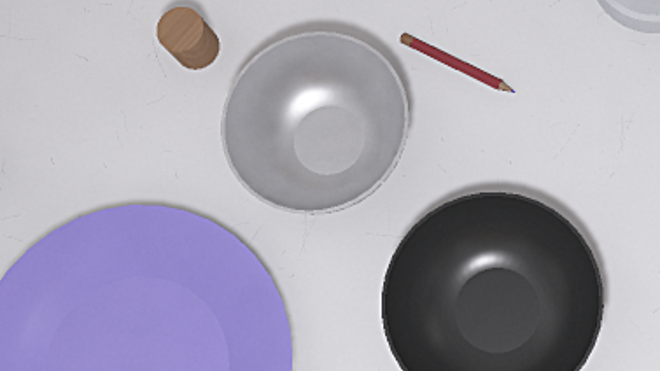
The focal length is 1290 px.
Depth of the bowl at column 314, row 123 from the viewer (mm)? No need to be exact. Number only.
Answer: 1075
Where along the depth axis is the surface at column 168, row 2, counting from the camera (mm)? No need to be exact. Number only.
Answer: 1132
Checking: how far is the surface at column 210, row 30 from my camera right now (mm)? No need to be exact. Number only.
Answer: 1094
Guess how far the surface at column 310, row 74 is from the lens. Give it in mm. No need to be exact. Number only.
Answer: 1069
please estimate depth for the surface at column 287, row 359
Give it in mm. No need to be exact. Number only.
Answer: 1014
How far is the bowl at column 314, row 123 to the surface at column 210, row 30 (mm)? No need to be exact. Number only.
Answer: 117
Can you tell if the surface at column 112, row 356 is more than 2600 mm away from the camera?
Answer: nope
What is the depth value of the surface at column 438, row 266 (mm)? No need to be exact. Number only.
Answer: 1015
